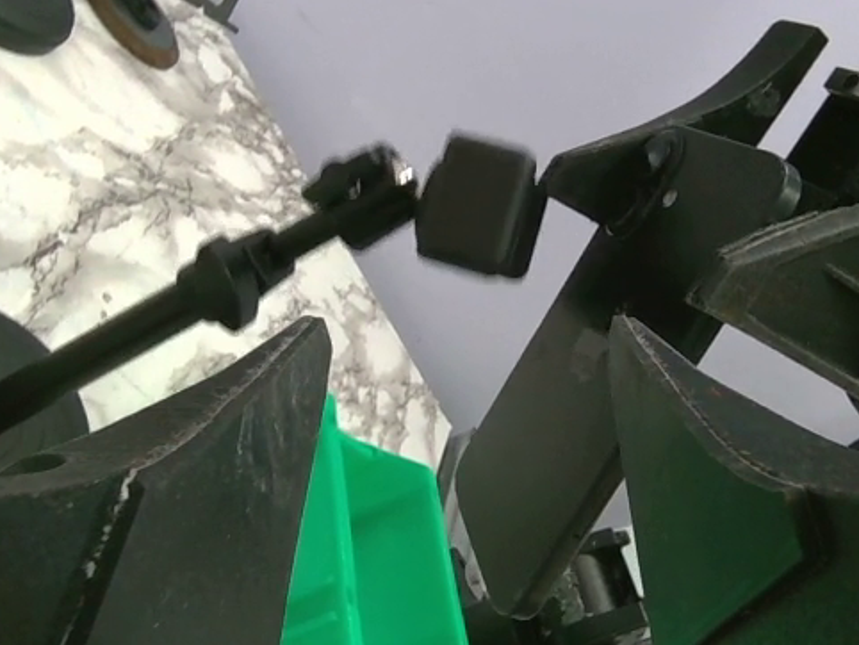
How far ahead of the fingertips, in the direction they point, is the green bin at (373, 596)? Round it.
I'd say 2cm.
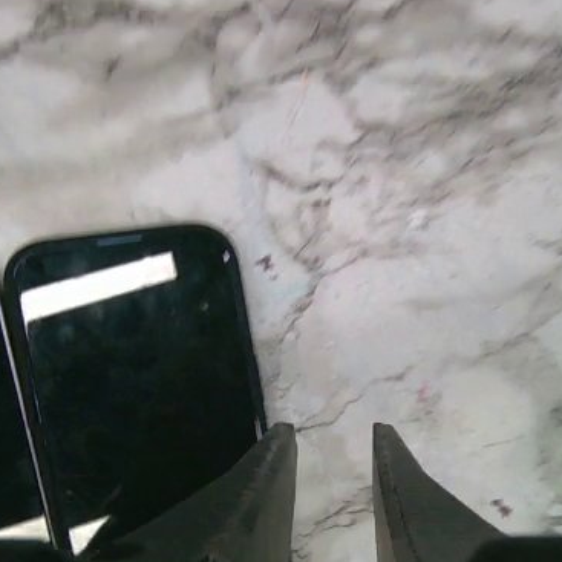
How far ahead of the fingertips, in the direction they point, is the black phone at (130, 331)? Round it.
I'd say 6cm.
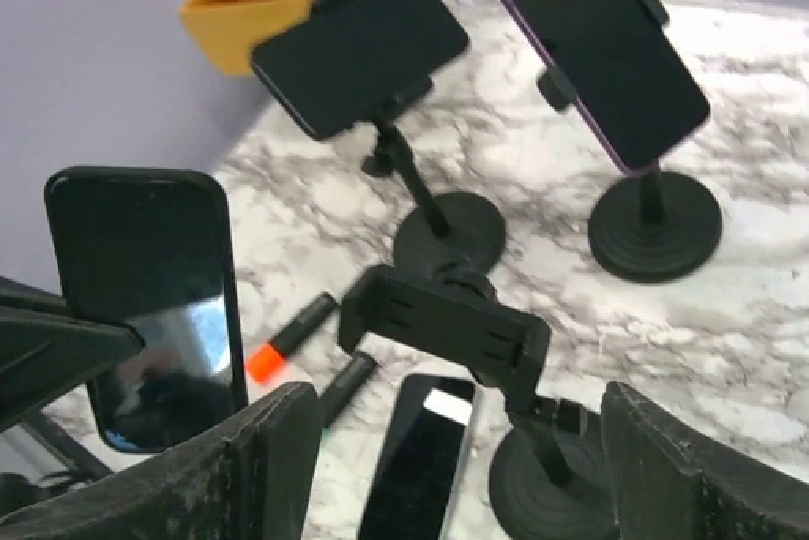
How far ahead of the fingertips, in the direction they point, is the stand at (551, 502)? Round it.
I'd say 10cm.
